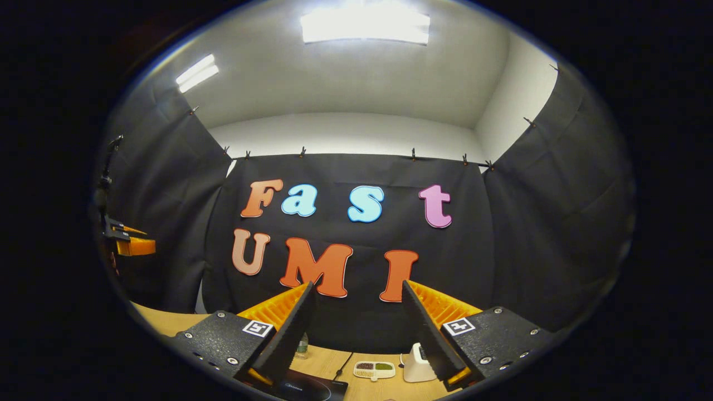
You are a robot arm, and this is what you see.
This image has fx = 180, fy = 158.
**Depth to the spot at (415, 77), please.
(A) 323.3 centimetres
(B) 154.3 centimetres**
B

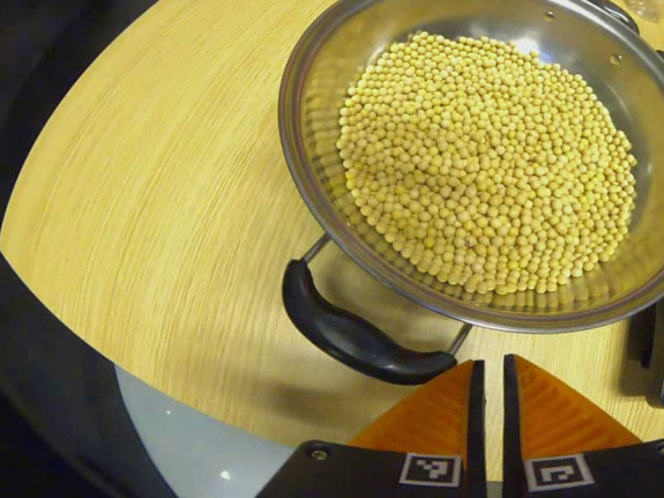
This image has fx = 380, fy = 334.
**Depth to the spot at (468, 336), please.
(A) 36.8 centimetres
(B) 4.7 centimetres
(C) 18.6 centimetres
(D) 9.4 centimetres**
C

